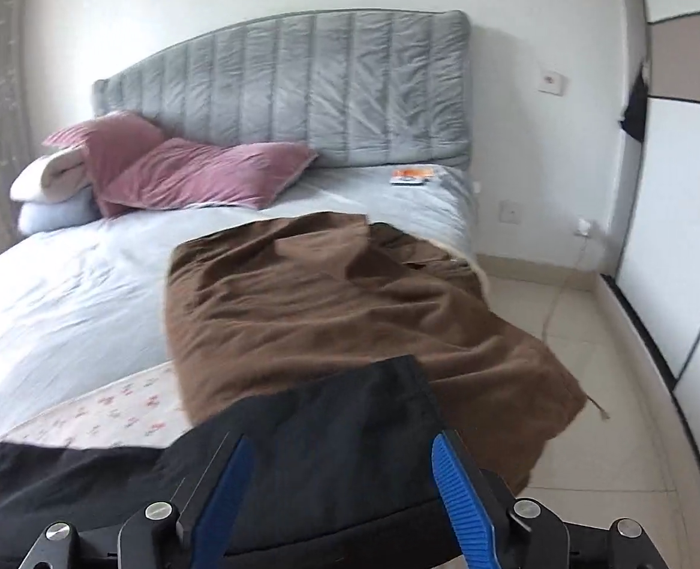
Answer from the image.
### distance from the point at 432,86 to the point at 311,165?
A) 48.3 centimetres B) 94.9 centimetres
A

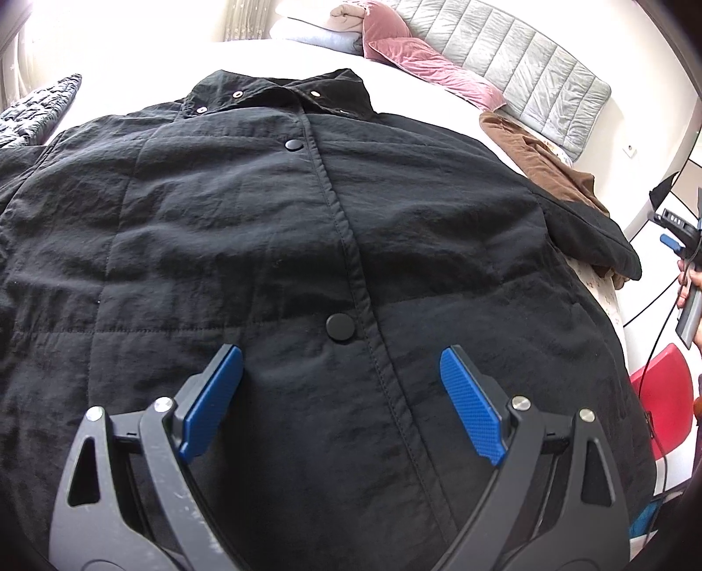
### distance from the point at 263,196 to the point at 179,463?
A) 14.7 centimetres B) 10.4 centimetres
A

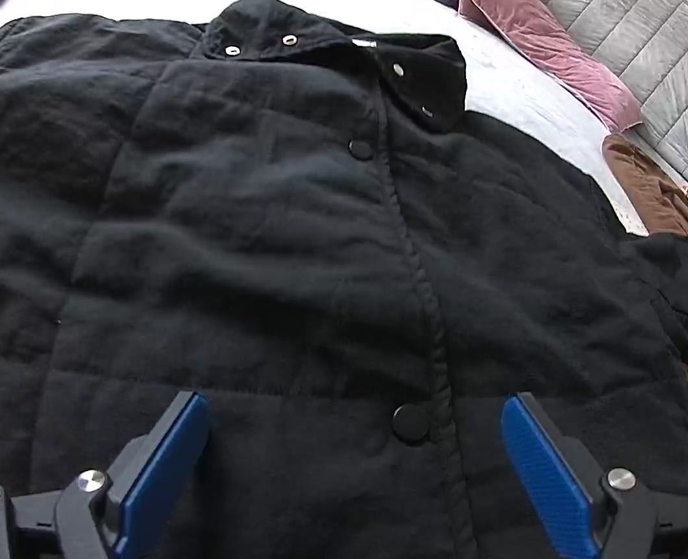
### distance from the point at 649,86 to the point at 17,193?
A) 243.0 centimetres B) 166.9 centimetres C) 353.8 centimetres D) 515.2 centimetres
B

